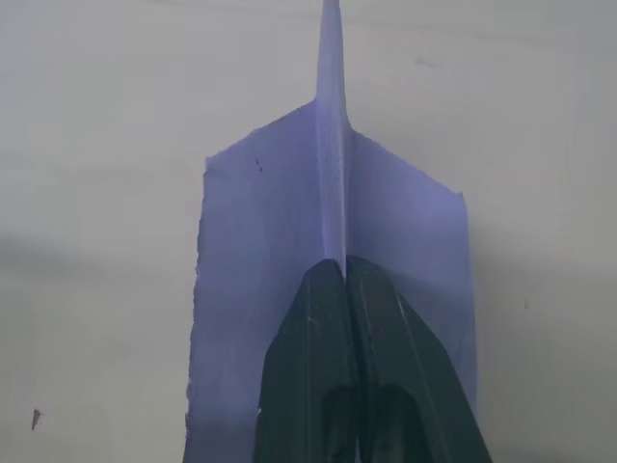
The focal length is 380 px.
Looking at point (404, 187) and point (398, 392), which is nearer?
point (398, 392)

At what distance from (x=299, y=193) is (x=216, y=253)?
31mm

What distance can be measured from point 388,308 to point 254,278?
0.045m

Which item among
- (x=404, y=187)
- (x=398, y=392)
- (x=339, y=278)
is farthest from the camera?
(x=404, y=187)

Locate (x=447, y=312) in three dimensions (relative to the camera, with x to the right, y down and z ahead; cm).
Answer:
(4.2, 2.5, 11.4)

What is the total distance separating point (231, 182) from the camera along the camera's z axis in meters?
0.127

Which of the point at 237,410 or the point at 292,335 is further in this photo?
the point at 237,410

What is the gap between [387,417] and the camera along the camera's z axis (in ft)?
0.194

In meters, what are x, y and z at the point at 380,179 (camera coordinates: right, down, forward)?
(0.022, -0.015, 0.115)

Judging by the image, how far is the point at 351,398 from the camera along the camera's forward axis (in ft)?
0.196

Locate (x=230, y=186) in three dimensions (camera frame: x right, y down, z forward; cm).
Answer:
(-2.6, -1.5, 12.6)

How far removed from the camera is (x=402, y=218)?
0.110m

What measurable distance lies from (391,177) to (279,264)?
0.148 ft

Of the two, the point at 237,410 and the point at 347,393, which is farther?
the point at 237,410

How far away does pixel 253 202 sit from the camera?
0.394 ft

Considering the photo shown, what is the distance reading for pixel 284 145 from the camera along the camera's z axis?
0.411ft

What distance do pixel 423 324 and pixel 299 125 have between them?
0.081 meters

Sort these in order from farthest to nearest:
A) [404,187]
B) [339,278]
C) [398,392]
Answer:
1. [404,187]
2. [339,278]
3. [398,392]

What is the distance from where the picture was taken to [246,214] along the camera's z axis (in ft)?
0.388

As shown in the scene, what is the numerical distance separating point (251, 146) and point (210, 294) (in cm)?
5.5

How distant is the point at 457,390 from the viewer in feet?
0.197

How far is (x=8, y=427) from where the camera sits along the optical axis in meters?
0.148
